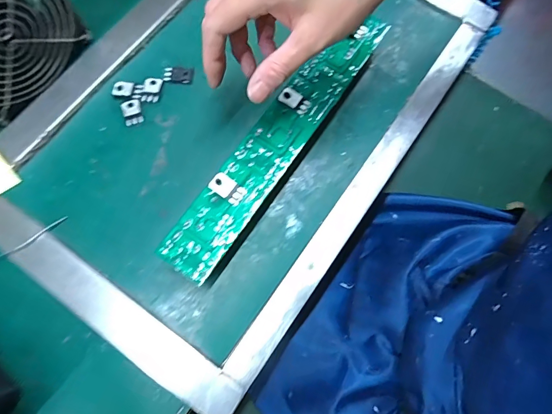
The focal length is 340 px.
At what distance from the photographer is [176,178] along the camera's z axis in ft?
0.992

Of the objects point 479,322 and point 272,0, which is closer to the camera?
point 272,0

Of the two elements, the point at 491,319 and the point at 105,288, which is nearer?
the point at 491,319

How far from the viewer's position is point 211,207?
0.267 metres

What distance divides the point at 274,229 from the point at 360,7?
0.562ft

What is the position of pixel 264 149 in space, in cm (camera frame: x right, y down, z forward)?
(-1.0, -4.7, 28.1)

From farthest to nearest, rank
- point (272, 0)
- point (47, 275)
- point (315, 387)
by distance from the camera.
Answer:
1. point (315, 387)
2. point (47, 275)
3. point (272, 0)

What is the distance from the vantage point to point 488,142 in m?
1.238

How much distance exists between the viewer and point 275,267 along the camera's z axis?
0.940 feet

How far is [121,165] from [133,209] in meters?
0.042

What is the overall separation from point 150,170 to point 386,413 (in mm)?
323

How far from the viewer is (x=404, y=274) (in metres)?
0.350

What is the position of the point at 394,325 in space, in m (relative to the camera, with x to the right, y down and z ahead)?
(0.118, 0.118, 0.346)

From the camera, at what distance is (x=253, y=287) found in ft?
0.923

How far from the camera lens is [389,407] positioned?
0.342 m

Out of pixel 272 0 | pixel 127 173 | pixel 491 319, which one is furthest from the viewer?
pixel 127 173

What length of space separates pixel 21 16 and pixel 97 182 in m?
0.134

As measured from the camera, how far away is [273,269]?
286 millimetres

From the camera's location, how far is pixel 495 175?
128.9 centimetres

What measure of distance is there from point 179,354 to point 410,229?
32.7cm

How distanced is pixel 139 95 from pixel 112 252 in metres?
0.145

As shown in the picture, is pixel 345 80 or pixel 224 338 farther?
pixel 345 80

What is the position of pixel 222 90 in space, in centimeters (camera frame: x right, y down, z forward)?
(-5.0, -10.8, 31.8)
